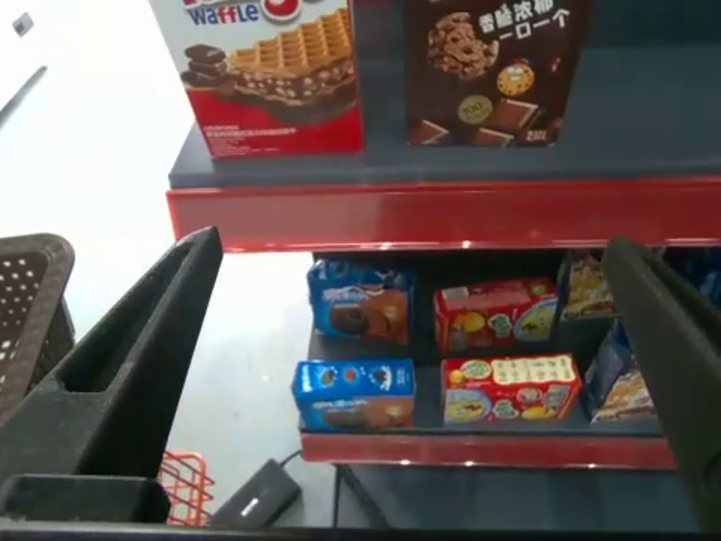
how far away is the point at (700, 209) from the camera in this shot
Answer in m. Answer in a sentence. Along the camera's viewing axis, the point at (700, 209) is 0.266 m out.
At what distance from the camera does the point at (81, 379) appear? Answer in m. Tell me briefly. The camera depth at the point at (81, 379) is 0.083 m.
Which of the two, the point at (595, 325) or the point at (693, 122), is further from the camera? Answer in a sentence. Between the point at (595, 325) and the point at (693, 122), the one lying at greater depth is the point at (595, 325).
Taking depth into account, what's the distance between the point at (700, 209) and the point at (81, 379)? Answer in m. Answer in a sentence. From the point at (700, 209) to the point at (81, 379) it is 0.303 m.
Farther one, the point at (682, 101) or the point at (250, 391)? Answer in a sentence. Between the point at (682, 101) and the point at (250, 391), the object deeper in the scene is the point at (250, 391).
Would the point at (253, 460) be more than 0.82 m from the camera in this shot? yep
